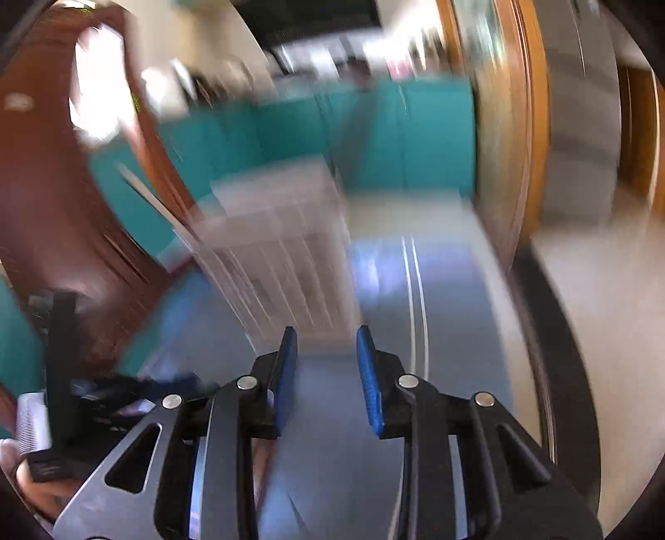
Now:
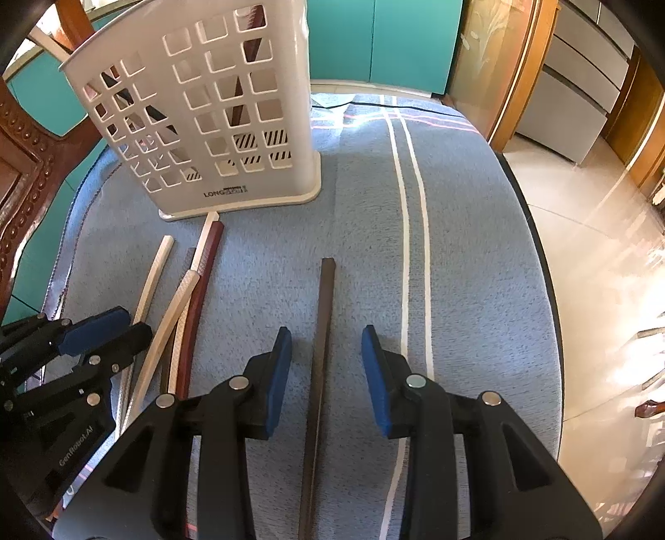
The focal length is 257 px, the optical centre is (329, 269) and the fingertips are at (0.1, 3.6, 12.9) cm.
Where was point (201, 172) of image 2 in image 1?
[283, 320]
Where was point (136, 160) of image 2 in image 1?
[234, 302]
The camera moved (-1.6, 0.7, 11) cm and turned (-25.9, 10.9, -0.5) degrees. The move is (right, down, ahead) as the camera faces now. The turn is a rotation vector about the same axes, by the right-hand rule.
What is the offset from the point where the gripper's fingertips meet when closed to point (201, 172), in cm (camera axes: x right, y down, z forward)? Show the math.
Match in image 1: (283, 320)
Lens distortion: too large to triangulate
Depth ≈ 13.7 cm
Right of the camera ≈ -7.9 cm
Down from the camera ≈ -6.1 cm
Offset = (right, down, depth) − fingertips = (-7.9, -6.1, 13.7) − (0.1, 3.6, 12.9) = (-8.0, -9.7, 0.8) cm
Is that point where the fingertips would close? no
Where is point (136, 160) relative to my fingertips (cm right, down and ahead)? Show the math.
Match in image 1: (234, 302)
Lens distortion: too large to triangulate
Depth ≈ 11.7 cm
Right of the camera ≈ -12.2 cm
Down from the camera ≈ -6.9 cm
Offset = (right, down, depth) − fingertips = (-12.2, -6.9, 11.7) − (0.1, 3.6, 12.9) = (-12.3, -10.5, -1.2) cm
Is that point where the fingertips would close? no
